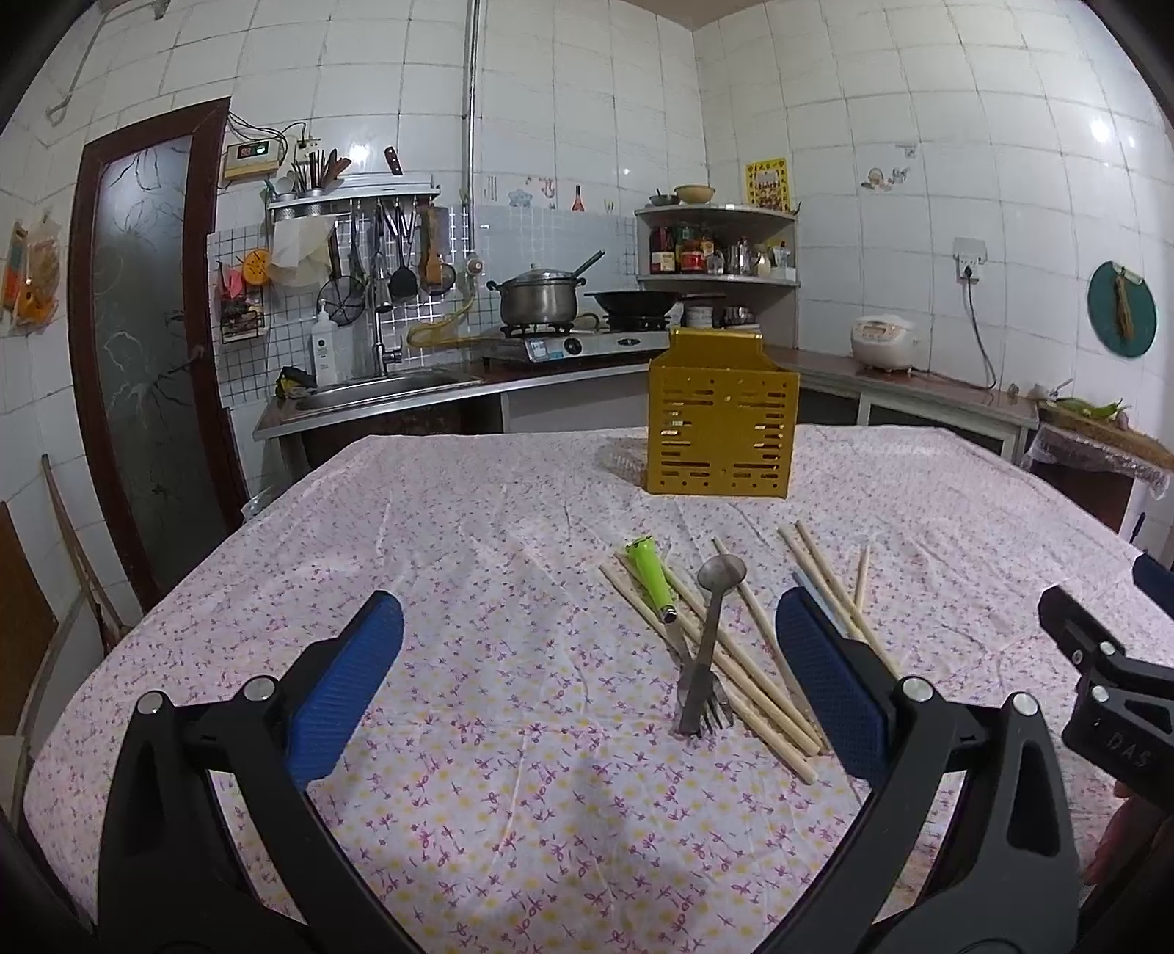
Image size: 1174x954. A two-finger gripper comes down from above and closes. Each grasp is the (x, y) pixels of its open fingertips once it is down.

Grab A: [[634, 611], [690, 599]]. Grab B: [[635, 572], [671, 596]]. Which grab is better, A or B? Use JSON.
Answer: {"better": "A", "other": "too_narrow"}

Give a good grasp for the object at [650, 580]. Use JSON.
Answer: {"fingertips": [[627, 586], [677, 581]]}

